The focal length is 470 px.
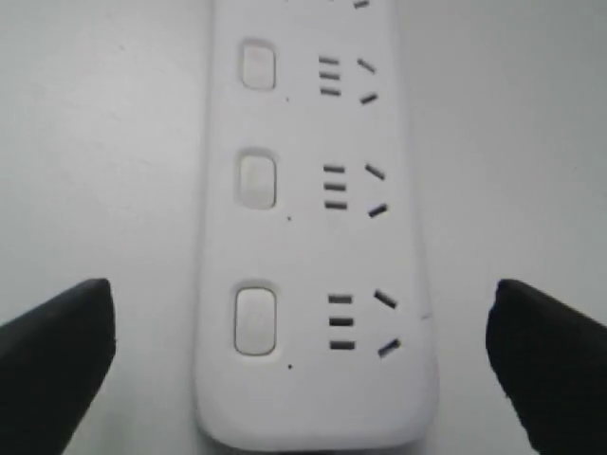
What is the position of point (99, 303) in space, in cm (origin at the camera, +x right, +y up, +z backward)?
(-4.8, -2.3, -11.2)

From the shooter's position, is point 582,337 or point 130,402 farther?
point 130,402

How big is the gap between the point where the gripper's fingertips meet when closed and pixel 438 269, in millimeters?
76

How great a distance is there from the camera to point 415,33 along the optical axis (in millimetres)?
219

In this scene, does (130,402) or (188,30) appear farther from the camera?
(188,30)

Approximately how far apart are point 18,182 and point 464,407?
161 millimetres

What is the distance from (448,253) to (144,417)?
11.8 cm

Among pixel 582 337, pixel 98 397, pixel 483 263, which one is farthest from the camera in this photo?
pixel 483 263

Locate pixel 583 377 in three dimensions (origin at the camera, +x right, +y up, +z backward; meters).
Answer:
(0.052, -0.032, -0.087)

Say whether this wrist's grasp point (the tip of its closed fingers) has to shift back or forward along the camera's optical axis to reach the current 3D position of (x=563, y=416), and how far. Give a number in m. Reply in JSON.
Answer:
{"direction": "back", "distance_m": 0.027}

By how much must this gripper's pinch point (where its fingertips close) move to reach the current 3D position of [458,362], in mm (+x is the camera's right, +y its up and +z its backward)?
(53, -22, -44)

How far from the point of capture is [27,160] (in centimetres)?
15.4

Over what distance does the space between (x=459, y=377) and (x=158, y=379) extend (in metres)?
0.098

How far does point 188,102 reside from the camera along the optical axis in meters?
0.176

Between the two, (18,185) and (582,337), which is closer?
(582,337)

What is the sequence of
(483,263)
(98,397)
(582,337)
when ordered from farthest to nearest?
(483,263), (98,397), (582,337)

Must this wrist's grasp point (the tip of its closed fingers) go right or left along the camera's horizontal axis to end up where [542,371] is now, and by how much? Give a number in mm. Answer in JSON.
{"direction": "right", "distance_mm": 49}

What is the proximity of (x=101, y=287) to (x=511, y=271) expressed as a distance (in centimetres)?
14.7

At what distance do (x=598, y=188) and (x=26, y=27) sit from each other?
0.241 metres

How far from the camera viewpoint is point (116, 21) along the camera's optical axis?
0.596ft

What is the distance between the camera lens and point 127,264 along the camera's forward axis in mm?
149

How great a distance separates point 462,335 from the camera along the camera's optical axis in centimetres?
16.7

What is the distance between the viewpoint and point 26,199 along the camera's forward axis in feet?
0.489

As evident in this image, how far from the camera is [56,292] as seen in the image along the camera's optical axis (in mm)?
142

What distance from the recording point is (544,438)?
10.0 centimetres

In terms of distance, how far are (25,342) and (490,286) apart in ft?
0.503

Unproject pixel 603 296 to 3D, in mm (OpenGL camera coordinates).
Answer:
(119, -36, -187)
